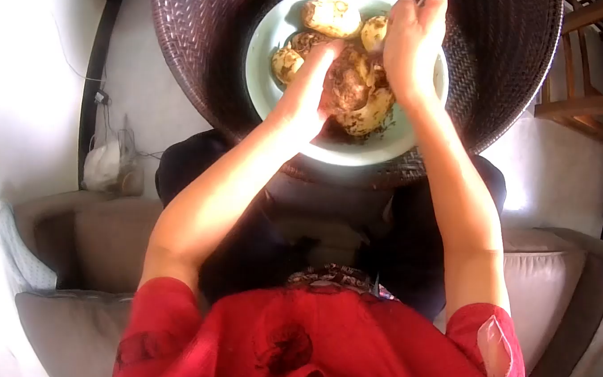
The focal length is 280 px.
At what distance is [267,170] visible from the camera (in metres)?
0.316

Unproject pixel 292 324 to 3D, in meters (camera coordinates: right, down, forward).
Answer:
(-0.012, 0.148, 0.272)

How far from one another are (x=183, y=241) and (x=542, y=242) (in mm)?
866

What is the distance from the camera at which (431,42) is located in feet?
0.726

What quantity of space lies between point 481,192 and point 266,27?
36.0cm

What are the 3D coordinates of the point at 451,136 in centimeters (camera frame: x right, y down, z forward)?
(16.2, -5.7, 26.1)

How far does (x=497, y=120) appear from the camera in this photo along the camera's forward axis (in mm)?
375

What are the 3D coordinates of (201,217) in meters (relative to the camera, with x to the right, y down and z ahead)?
(-0.114, 0.033, 0.295)

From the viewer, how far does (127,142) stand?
0.832m

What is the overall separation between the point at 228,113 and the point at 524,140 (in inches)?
41.09

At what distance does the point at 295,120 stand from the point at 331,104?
0.140ft

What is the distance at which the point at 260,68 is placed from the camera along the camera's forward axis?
1.171 ft

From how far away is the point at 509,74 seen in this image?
1.148 ft

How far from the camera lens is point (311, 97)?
284mm

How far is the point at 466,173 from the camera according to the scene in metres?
0.265

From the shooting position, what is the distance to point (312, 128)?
1.048 feet

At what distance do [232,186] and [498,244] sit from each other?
1.093ft
